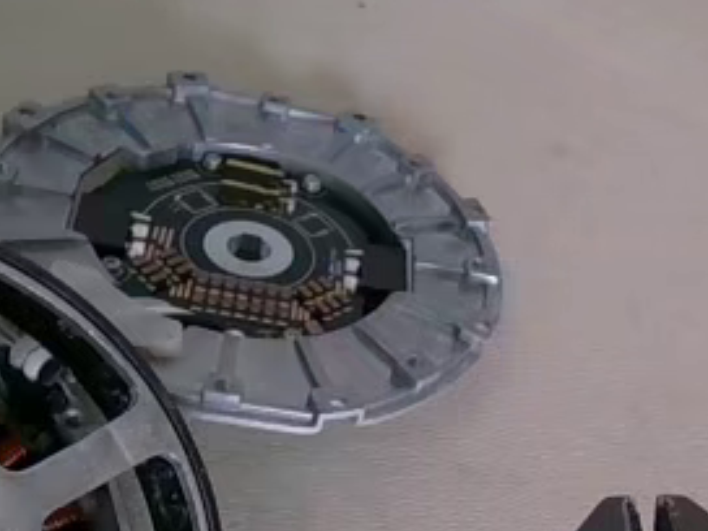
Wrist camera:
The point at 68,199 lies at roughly 186 mm from the camera.
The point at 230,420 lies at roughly 157 mm from the camera.
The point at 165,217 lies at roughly 195 mm from the camera.
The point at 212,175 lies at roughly 207 mm from the camera.
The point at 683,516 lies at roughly 87 mm from the camera.
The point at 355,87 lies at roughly 239 mm from the camera.
